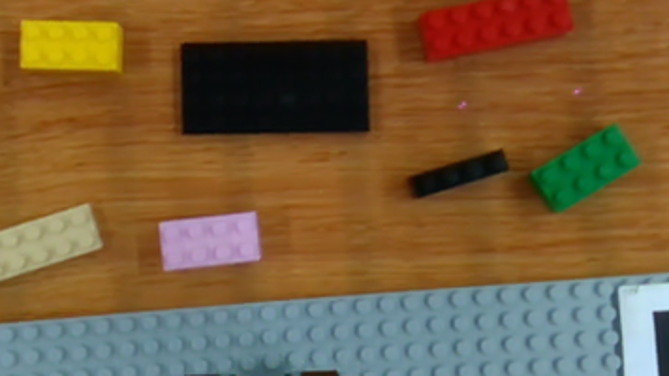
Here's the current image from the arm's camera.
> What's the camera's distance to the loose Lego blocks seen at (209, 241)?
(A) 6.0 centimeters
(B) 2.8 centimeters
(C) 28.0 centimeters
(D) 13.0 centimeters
(C)
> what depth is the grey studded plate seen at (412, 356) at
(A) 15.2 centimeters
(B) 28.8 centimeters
(B)
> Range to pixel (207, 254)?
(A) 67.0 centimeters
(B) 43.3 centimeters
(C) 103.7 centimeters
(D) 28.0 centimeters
(D)
